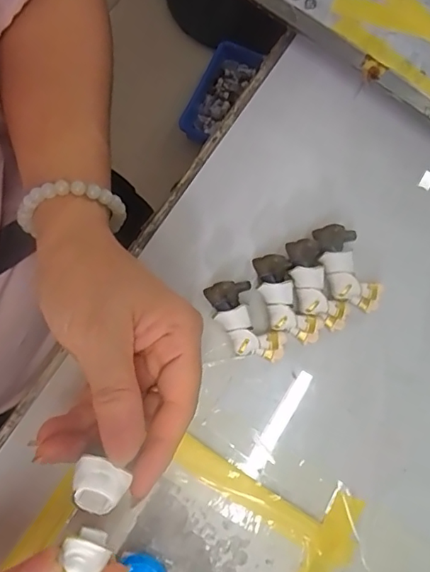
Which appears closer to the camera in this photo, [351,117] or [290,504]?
[290,504]

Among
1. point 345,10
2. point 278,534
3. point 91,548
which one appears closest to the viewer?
point 91,548

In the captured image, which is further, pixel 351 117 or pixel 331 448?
pixel 351 117

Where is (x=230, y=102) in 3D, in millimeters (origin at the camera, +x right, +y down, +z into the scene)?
(36, -427, 1151)

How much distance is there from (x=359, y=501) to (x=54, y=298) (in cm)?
18.0

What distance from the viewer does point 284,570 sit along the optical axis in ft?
0.808

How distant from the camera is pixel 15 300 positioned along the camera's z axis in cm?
35.1

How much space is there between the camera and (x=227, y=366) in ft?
0.880

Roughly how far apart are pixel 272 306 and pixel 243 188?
7.6cm

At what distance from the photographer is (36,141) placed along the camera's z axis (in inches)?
10.69

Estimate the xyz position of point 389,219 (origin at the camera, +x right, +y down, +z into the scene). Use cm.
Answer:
(9.7, -3.7, 27.9)

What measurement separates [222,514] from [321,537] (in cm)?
4.9

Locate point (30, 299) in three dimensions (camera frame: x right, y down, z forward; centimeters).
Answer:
(-13.3, 1.0, 36.1)

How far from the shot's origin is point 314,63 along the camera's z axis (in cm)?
29.9

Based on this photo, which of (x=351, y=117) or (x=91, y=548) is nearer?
(x=91, y=548)

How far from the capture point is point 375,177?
0.285 m

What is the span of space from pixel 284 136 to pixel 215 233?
75 mm

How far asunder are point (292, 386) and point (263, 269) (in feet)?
0.211

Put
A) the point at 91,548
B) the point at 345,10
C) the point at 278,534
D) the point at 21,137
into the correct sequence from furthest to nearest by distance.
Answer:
the point at 345,10 > the point at 21,137 > the point at 278,534 > the point at 91,548

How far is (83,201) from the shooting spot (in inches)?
9.68

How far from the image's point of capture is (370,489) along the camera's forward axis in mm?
258

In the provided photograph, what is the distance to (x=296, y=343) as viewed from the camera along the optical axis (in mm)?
270

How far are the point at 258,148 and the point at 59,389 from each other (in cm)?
17.9
